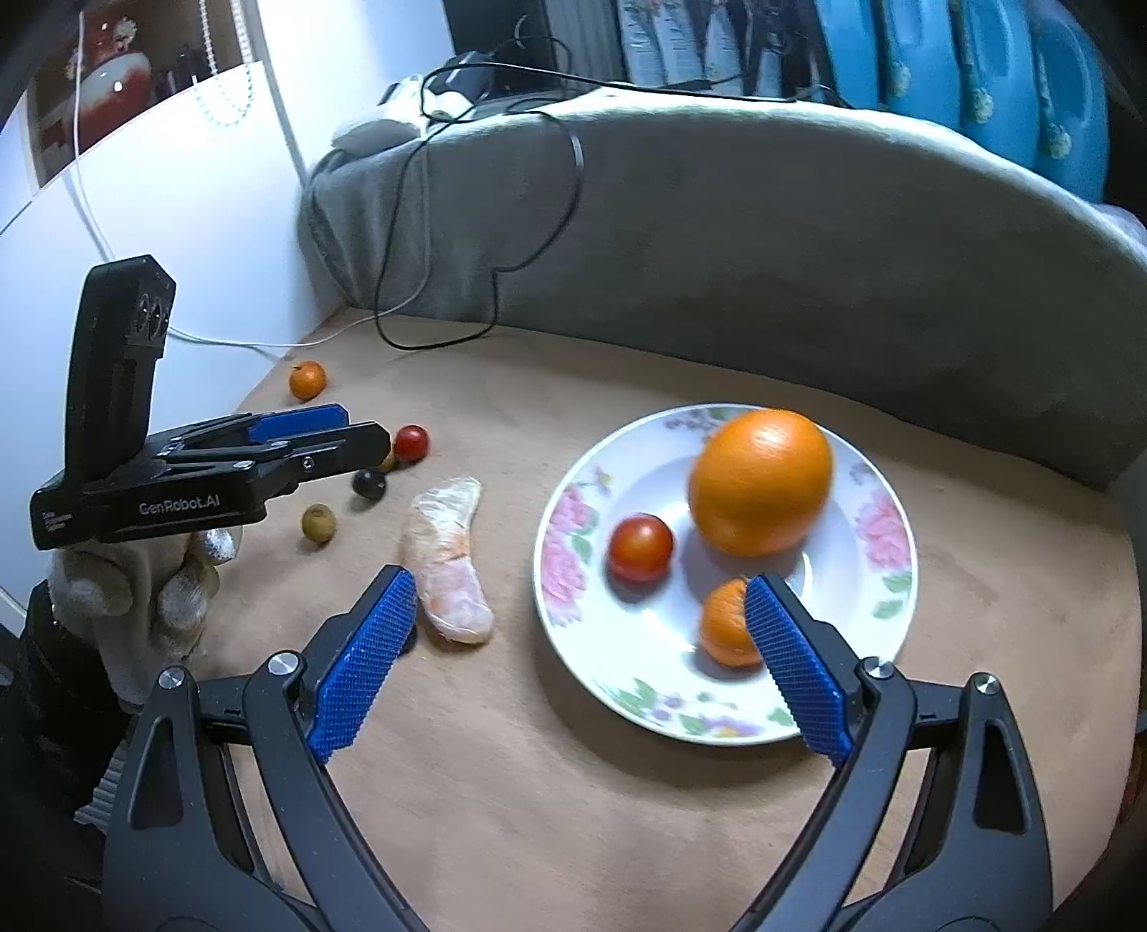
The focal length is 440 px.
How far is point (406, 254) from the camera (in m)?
0.393
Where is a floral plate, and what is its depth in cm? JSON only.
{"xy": [896, 587], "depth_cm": 15.0}
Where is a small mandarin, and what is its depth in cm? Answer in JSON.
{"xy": [725, 624], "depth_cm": 15.8}
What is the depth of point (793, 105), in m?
0.161
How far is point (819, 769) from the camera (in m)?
0.126
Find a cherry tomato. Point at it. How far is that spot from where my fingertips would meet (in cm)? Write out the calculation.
Where the fingertips would meet: pixel (580, 576), depth ≈ 12.9 cm
Cherry tomato: pixel (639, 547), depth ≈ 19.3 cm
Forward = object depth - fingertip depth = 19.3 - 12.9 = 6.4 cm
Right of the fingertips ≈ 2.7 cm
Down from the fingertips ≈ 0.5 cm
Distance = √(forward² + right² + down²) = √(6.4² + 2.7² + 0.5²) = 7.0 cm
